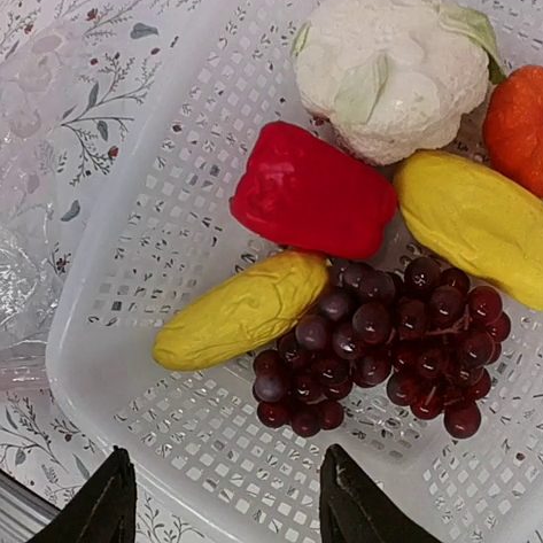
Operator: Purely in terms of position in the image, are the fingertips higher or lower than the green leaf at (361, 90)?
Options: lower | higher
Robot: lower
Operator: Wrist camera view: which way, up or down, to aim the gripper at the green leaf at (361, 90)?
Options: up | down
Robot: up
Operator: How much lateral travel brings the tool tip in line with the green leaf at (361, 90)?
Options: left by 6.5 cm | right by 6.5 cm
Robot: right by 6.5 cm
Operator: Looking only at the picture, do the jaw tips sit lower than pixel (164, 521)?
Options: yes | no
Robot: no
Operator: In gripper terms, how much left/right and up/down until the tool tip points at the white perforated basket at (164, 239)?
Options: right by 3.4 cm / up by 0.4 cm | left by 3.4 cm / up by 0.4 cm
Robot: left by 3.4 cm / up by 0.4 cm
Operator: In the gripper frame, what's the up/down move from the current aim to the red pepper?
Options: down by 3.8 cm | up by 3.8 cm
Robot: up by 3.8 cm
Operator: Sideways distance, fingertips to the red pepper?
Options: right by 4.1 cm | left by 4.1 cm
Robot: right by 4.1 cm
